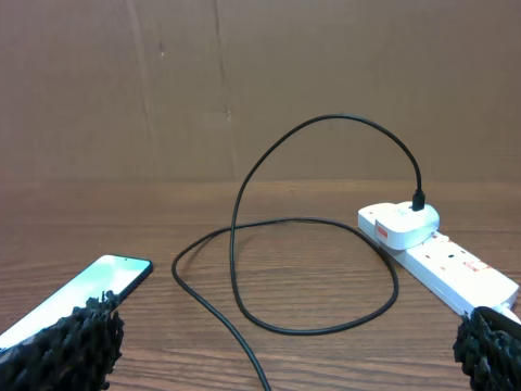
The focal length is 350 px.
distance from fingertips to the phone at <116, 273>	14.7 inches
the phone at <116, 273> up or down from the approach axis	down
